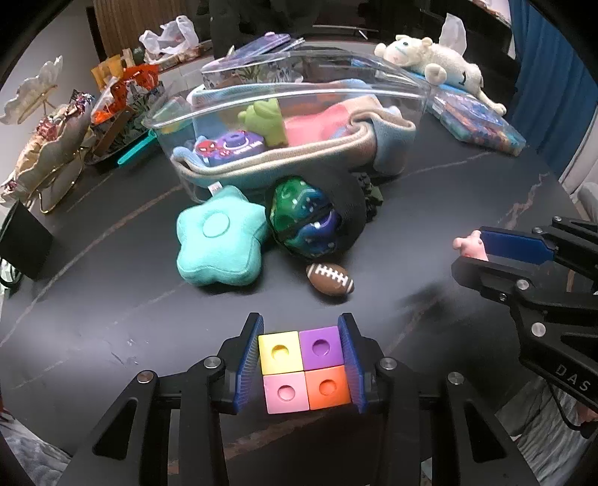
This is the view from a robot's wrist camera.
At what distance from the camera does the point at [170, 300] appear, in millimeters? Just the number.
150
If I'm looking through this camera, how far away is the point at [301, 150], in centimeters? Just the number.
16.6
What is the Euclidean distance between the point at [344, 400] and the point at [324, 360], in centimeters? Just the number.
2.2
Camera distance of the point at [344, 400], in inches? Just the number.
3.6
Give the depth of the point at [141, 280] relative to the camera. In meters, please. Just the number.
0.158
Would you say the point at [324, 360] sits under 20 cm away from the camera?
Yes.
